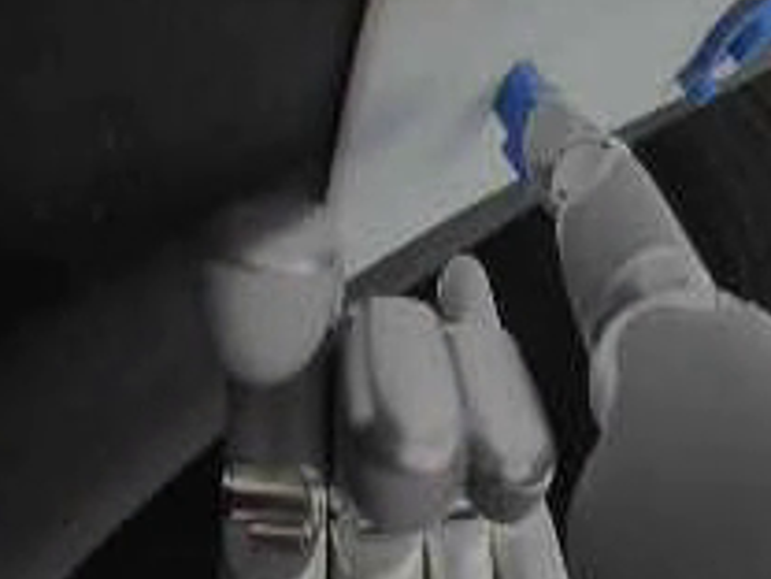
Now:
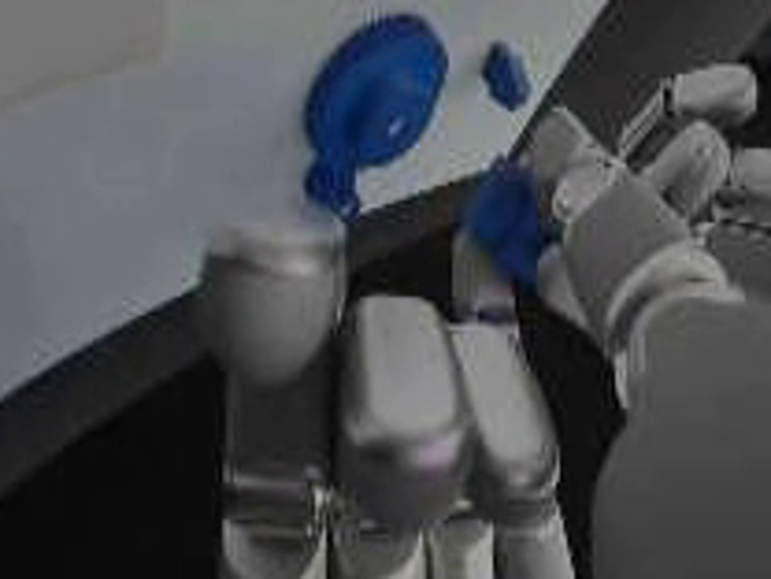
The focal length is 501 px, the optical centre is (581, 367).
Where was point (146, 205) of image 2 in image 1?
[625, 78]
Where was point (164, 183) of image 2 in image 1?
[640, 65]
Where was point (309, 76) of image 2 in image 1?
[721, 12]
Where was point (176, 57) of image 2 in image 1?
out of view
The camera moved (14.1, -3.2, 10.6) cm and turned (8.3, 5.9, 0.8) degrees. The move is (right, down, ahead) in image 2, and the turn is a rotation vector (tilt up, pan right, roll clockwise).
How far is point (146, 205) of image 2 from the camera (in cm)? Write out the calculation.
Match in image 1: (625, 78)
Lens distortion: too large to triangulate
Estimated depth ≈ 12.6 cm
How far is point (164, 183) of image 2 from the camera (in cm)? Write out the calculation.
Match in image 1: (640, 65)
Lens distortion: too large to triangulate
Estimated depth ≈ 12.7 cm
